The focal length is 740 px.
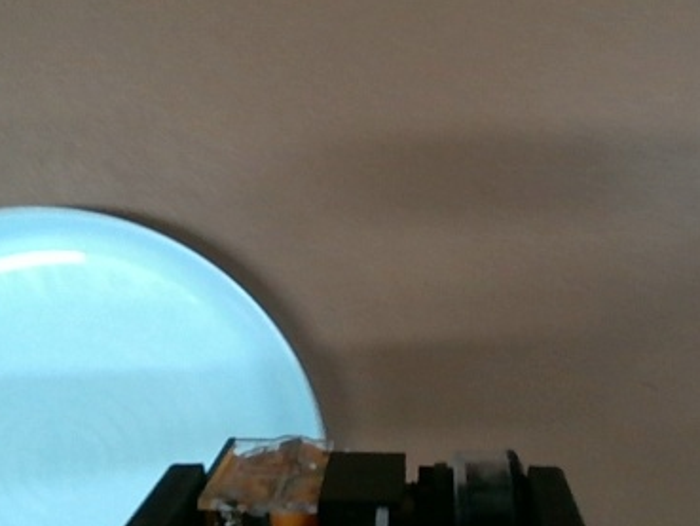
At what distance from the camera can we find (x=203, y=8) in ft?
0.854

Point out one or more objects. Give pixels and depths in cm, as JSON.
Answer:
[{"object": "blue plate", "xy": [8, 386], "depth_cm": 26.3}, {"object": "bare brown table", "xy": [594, 65], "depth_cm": 26.8}]

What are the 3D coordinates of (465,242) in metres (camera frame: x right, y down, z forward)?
(0.044, -0.008, 0.272)

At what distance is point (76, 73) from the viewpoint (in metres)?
0.261

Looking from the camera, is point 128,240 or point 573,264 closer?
point 128,240

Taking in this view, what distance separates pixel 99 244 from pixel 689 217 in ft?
0.712

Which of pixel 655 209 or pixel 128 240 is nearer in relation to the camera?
pixel 128 240

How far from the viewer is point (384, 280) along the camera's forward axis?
27.2 centimetres

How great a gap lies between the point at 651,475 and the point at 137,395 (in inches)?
7.81

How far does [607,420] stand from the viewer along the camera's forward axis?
0.924 ft

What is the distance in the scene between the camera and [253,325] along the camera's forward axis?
25.8 cm

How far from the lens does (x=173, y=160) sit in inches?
10.43

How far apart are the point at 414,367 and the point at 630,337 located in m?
0.085

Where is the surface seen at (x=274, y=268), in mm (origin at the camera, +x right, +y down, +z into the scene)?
(-27, 2, 270)

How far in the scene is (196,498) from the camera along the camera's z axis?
0.493 feet

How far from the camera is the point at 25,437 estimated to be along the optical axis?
26.5 centimetres

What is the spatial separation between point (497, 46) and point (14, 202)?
7.11 inches
